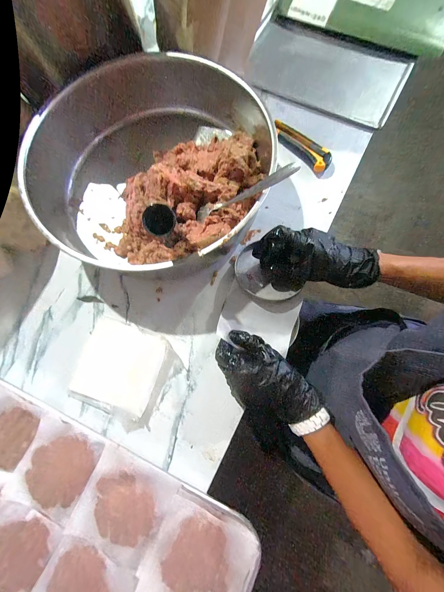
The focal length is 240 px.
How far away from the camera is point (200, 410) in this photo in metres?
0.349

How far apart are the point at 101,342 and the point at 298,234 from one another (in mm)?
338

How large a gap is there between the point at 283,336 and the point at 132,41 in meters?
0.567

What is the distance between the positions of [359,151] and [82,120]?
50.3 cm

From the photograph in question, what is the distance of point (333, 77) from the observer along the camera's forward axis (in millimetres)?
500

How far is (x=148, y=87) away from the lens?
0.420m

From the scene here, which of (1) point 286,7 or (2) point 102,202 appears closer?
(2) point 102,202

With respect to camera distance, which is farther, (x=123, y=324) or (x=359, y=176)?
(x=359, y=176)

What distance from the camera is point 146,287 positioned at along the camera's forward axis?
398 millimetres

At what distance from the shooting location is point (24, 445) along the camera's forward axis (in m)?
0.323

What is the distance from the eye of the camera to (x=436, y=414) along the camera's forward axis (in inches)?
8.17

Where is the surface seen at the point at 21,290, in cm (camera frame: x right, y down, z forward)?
(-34.0, -0.9, 40.2)

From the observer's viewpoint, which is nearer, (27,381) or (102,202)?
(27,381)

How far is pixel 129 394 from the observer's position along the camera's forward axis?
0.349 metres

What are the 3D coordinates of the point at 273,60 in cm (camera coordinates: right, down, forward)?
(11.0, -50.1, 50.4)

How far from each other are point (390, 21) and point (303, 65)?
18.2 cm

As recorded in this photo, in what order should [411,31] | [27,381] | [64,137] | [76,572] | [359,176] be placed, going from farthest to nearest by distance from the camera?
[359,176] → [411,31] → [64,137] → [27,381] → [76,572]

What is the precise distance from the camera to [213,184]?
1.131 feet

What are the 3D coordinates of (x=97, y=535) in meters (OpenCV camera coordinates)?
(-0.155, 0.298, 0.295)

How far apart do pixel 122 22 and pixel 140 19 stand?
268 millimetres

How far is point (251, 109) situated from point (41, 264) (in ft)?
1.431

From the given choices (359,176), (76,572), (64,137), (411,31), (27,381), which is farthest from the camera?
(359,176)

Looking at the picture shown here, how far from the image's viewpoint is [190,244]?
32.4cm
